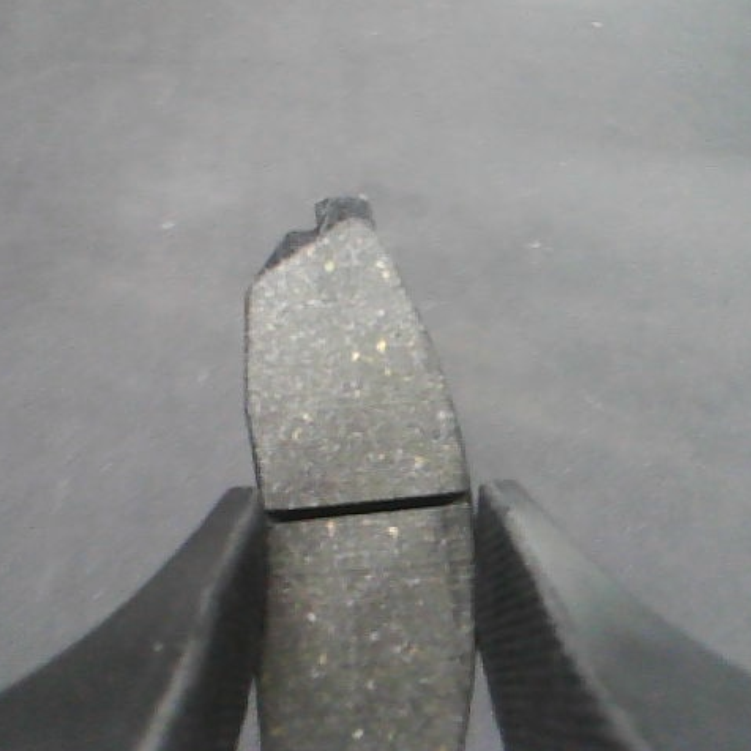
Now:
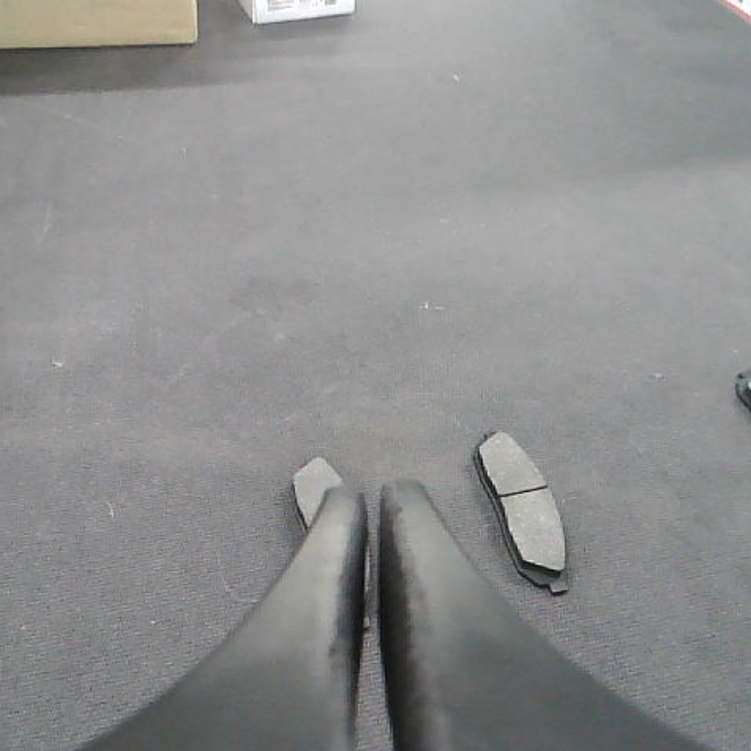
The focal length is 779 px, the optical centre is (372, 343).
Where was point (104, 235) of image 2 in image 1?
[224, 110]
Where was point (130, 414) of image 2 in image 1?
[230, 287]
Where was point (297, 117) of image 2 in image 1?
[430, 31]
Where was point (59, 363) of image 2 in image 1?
[167, 225]
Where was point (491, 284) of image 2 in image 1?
[604, 238]
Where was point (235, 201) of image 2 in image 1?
[357, 102]
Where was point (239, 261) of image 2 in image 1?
[353, 162]
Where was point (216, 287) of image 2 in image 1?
[328, 184]
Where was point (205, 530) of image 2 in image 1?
hidden
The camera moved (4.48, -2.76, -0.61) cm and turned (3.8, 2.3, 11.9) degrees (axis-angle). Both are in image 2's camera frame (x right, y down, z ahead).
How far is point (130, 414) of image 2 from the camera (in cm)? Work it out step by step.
Same point in image 1: (230, 287)
Lens distortion: small
With the camera's turn undone = (230, 287) rotated by (-3.8, -2.3, -11.9) degrees = (195, 372)
Parallax in x = 195 - 130 = 65 px
Pixels from centre = 195 - 372 = -177 px
Depth = (focal length * move right - pixels from centre * move ahead) / parallax = (779 * 4.48 - (-177) * (-0.61)) / 65 = (3489.92 - 107.97) / 65 = 3381.95 / 65 = 52.0 cm
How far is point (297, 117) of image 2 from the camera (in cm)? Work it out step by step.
Same point in image 1: (430, 31)
Lens distortion: small
With the camera's turn undone = (430, 31) rotated by (-3.8, -2.3, -11.9) degrees = (339, 87)
Parallax in x = 339 - 297 = 42 px
Pixels from centre = 339 - 372 = -33 px
Depth = (focal length * move right - pixels from centre * move ahead) / parallax = (779 * 4.48 - (-33) * (-0.61)) / 42 = (3489.92 - 20.13) / 42 = 3469.79 / 42 = 82.6 cm
